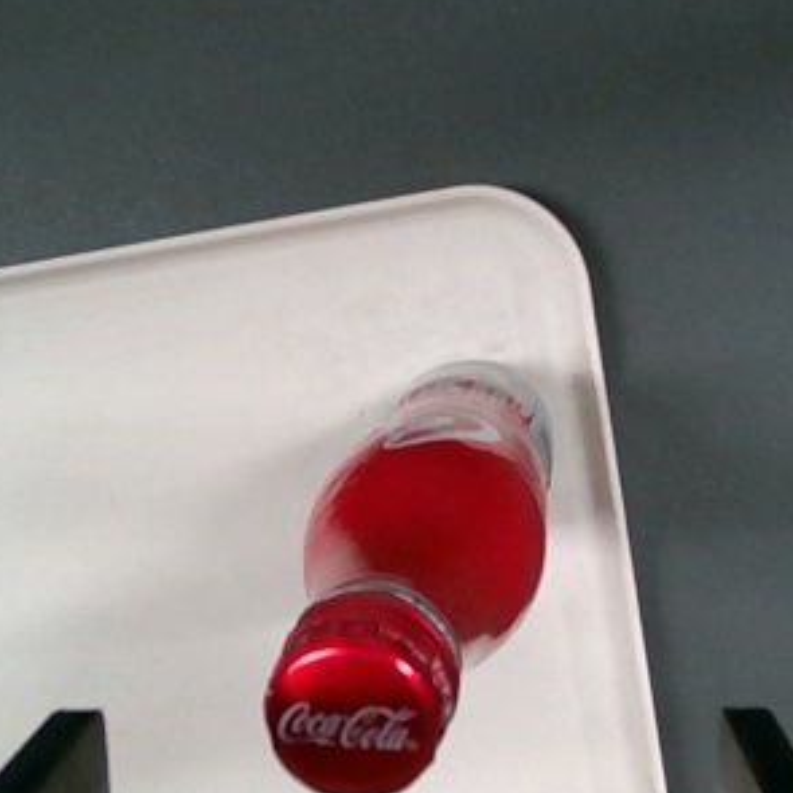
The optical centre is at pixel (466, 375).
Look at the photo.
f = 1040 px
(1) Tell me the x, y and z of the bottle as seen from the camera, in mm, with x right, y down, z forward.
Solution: (-8, 31, 212)
